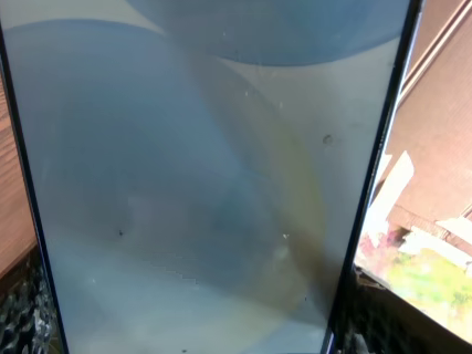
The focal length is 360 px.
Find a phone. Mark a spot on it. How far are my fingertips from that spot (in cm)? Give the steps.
Where the fingertips would meet: at (196, 282), depth ≈ 9.5 cm
Phone: at (202, 70), depth ≈ 6.5 cm
Forward = object depth − fingertip depth = 6.5 − 9.5 = -3.0 cm
Right of the fingertips ≈ 0.1 cm
Down from the fingertips ≈ -4.9 cm
Total distance = √(forward² + right² + down²) = √((-3.0)² + 0.1² + (-4.9)²) = 5.7 cm
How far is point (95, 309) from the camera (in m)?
0.09
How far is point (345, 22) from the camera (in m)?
0.06
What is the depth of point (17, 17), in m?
0.06
